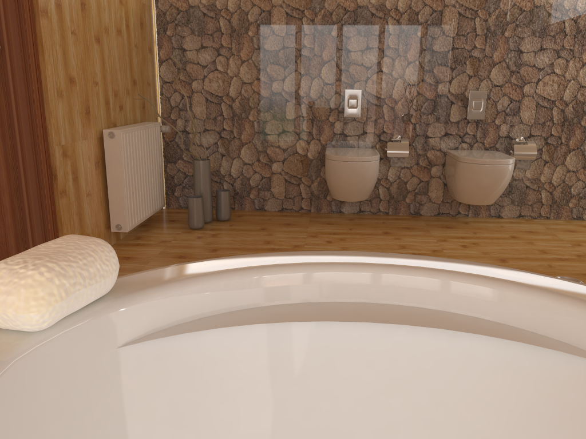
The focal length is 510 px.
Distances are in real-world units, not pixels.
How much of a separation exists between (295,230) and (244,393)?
2727 millimetres

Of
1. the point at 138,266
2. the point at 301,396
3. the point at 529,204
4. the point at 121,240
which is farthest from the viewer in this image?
the point at 529,204

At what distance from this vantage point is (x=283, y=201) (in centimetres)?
392

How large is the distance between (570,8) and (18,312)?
155 inches

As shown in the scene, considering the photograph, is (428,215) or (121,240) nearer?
(121,240)

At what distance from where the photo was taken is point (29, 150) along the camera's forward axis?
2349 millimetres

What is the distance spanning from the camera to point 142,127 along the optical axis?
10.5 ft

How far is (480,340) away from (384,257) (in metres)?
0.18

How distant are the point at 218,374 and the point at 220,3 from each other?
11.2 ft

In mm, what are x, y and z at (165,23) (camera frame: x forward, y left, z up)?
(3658, 918, 1413)

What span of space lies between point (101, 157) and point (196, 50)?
1.24m

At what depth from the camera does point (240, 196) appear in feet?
12.9

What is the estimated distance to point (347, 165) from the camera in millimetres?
3307

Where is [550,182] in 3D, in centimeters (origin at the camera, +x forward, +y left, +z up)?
(373, -189, 28)

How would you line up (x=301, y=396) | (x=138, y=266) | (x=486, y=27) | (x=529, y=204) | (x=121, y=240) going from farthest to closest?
(x=529, y=204)
(x=486, y=27)
(x=121, y=240)
(x=138, y=266)
(x=301, y=396)

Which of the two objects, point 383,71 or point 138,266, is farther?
point 383,71

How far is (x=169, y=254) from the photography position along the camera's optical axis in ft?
9.60

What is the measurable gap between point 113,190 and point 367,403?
2516 mm

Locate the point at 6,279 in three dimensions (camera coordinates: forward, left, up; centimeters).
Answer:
(50, 28, -6)

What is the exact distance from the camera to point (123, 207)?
297cm

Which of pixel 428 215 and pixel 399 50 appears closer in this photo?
pixel 399 50

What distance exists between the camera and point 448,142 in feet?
12.2

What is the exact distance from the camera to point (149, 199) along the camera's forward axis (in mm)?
3335
